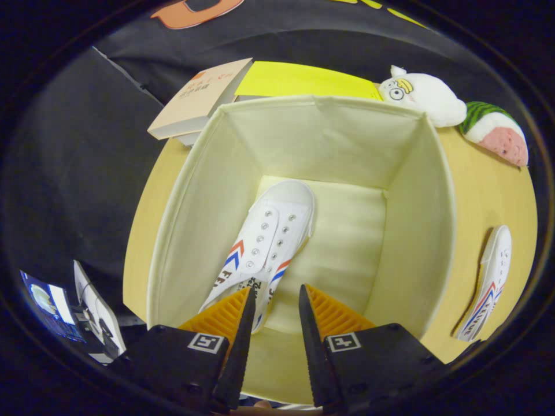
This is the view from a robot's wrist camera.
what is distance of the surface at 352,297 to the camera 8.0 in
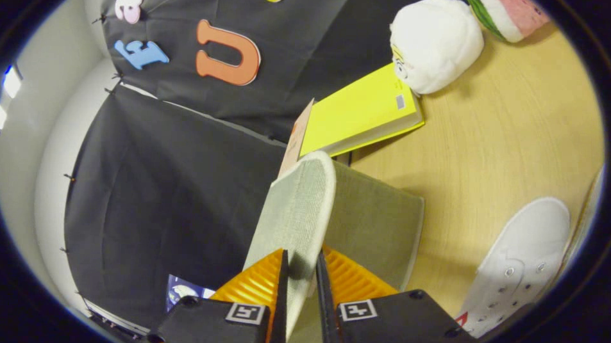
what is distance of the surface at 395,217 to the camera 8.4 in
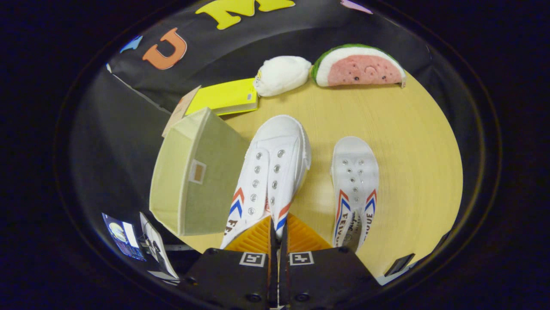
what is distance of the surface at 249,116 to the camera 16.8 in
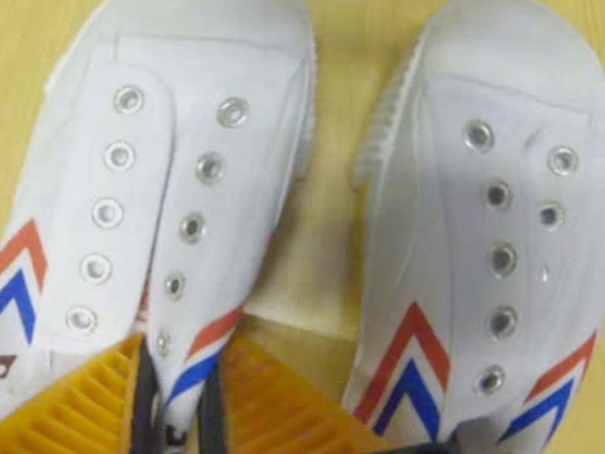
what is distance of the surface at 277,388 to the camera 4.8 in
